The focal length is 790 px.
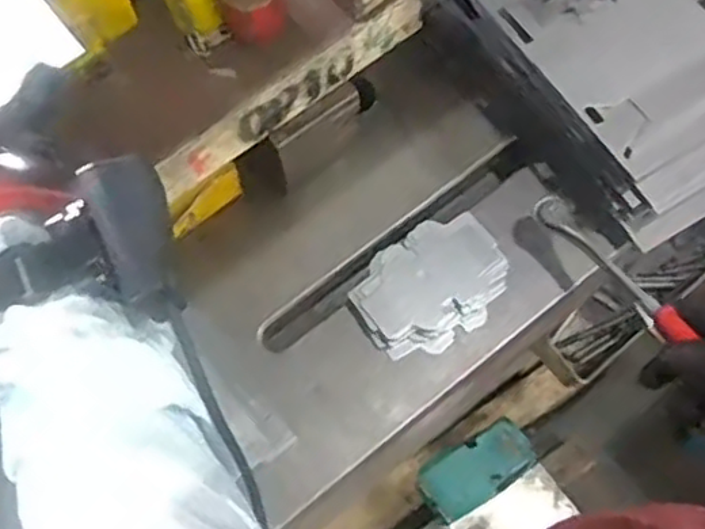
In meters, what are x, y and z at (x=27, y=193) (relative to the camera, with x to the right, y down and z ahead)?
(-0.146, -0.032, 0.365)

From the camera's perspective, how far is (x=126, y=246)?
338 mm

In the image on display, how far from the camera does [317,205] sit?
25.58 inches

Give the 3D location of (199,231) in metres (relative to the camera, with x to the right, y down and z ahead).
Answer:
(-0.121, -0.026, 0.639)

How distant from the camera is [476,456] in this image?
128.3cm

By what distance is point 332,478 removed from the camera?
56.1cm

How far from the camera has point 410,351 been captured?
59.6cm

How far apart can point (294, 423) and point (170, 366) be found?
25.8 centimetres

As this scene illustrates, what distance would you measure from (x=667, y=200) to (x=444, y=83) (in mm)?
215

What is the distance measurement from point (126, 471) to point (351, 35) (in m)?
0.357

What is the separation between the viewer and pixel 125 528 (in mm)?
286

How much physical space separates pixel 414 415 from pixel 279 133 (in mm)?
231

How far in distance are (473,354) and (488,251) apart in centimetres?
8.2

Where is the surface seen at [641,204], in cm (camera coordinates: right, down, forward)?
(21.6, -4.5, 58.3)

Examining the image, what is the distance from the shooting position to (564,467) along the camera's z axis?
1.450 metres

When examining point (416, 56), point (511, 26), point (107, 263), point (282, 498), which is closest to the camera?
point (107, 263)

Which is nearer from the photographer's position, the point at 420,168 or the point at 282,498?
the point at 282,498

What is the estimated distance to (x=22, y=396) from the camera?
319mm

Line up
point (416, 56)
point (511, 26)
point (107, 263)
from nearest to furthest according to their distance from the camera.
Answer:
point (107, 263)
point (511, 26)
point (416, 56)

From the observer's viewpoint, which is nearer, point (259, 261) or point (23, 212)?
point (23, 212)

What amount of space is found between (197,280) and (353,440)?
0.173m

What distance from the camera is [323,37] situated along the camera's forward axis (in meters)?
0.560

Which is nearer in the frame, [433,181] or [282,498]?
[282,498]
